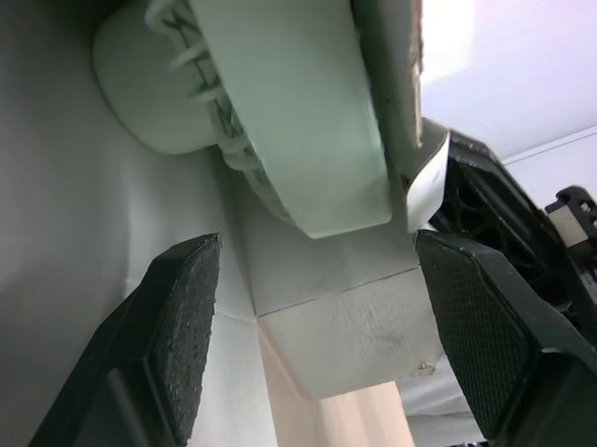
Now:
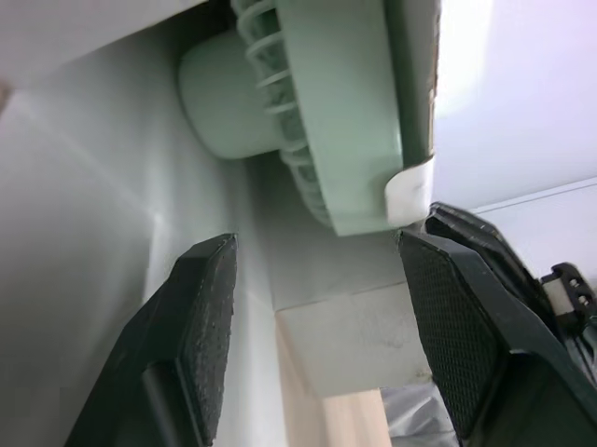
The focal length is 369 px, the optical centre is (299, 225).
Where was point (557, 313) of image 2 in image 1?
[568, 244]
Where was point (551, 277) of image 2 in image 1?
[557, 204]
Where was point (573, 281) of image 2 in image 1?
[583, 205]
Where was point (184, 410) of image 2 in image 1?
on the gripper
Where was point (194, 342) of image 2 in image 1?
on the gripper
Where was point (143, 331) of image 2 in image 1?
on the gripper
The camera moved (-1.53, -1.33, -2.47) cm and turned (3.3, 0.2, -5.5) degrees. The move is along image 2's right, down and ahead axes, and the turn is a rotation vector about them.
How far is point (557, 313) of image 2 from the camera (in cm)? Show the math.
Match in image 1: (568, 244)
Lens distortion: small
Corrected for the turn = (568, 244) rotated by (-3.3, -0.2, 5.5) degrees = (564, 291)
Shift in y = 291 - 313 = -22 px
Pixels from centre = 291 - 225 = 66 px
Depth = (focal length * move down - pixels from centre * move ahead) / shift = (369 * (-1.33) - 66 * (-2.47)) / (-22) = (-490.77 - (-163.02)) / (-22) = -327.75 / (-22) = 14.9 cm
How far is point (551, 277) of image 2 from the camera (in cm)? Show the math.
Match in image 1: (557, 204)
Lens distortion: small
Corrected for the turn = (557, 204) rotated by (-3.3, -0.2, 5.5) degrees = (555, 250)
Shift in y = 250 - 277 = -27 px
Pixels from centre = 250 - 225 = 25 px
Depth = (focal length * move down - pixels from centre * move ahead) / shift = (369 * (-1.33) - 25 * (-2.47)) / (-27) = (-490.77 - (-61.75)) / (-27) = -429.02 / (-27) = 15.9 cm
